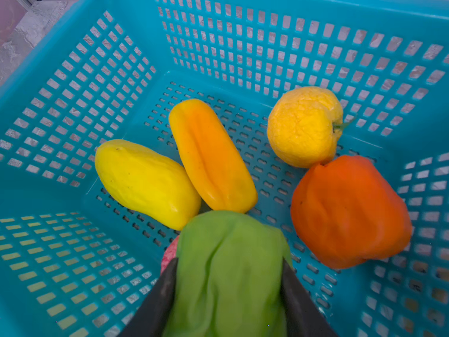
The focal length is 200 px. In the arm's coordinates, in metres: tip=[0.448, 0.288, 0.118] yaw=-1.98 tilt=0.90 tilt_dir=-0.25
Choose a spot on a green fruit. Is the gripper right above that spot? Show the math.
Green fruit: pixel (228, 276)
Where the gripper would land: (222, 268)
Gap right in the picture ≈ 0.007 m
Gap up in the picture ≈ -0.001 m
Picture right, in the arm's axes = (cos(yaw), sin(yaw)) = (cos(-1.98), sin(-1.98)) = (-0.398, -0.917)
Picture up, in the arm's axes = (-sin(yaw), cos(yaw)) = (0.917, -0.398)
Move = gap right × picture right + gap up × picture up = 0.007 × (-0.398, -0.917) + (-0.001) × (0.917, -0.398) = (-0.004, -0.006) m
Target = tip + move = (0.448, 0.288) + (-0.004, -0.006) = (0.444, 0.282) m
Distance to move = √((-0.004)² + (-0.006)²) = 0.007 m
Lined up (within 0.02 m)? 0.007 < 0.02, so yes
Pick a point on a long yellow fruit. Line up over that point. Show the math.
Long yellow fruit: pixel (148, 184)
Where the gripper would land: (222, 268)
Gap right in the picture ≈ -0.073 m
Gap up in the picture ≈ 0.055 m
Picture right, in the arm's axes = (cos(yaw), sin(yaw)) = (cos(-1.98), sin(-1.98)) = (-0.398, -0.917)
Picture up, in the arm's axes = (-sin(yaw), cos(yaw)) = (0.917, -0.398)
Move = gap right × picture right + gap up × picture up = -0.073 × (-0.398, -0.917) + 0.055 × (0.917, -0.398) = (0.079, 0.045) m
Target = tip + move = (0.448, 0.288) + (0.079, 0.045) = (0.527, 0.333) m
Distance to move = √(0.079² + 0.045²) = 0.091 m
Lined up already (within 0.02 m)? 0.091 ≥ 0.02, so no
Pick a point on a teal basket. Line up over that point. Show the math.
Teal basket: pixel (339, 1)
Where the gripper would land: (222, 268)
Gap right in the picture ≈ 0.081 m
Gap up in the picture ≈ 0.144 m
Picture right, in the arm's axes = (cos(yaw), sin(yaw)) = (cos(-1.98), sin(-1.98)) = (-0.398, -0.917)
Picture up, in the arm's axes = (-sin(yaw), cos(yaw)) = (0.917, -0.398)
Move = gap right × picture right + gap up × picture up = 0.081 × (-0.398, -0.917) + 0.144 × (0.917, -0.398) = (0.100, -0.132) m
Target = tip + move = (0.448, 0.288) + (0.100, -0.132) = (0.548, 0.156) m
Distance to move = √(0.100² + (-0.132)²) = 0.166 m
Lined up already (within 0.02 m)? 0.166 ≥ 0.02, so no
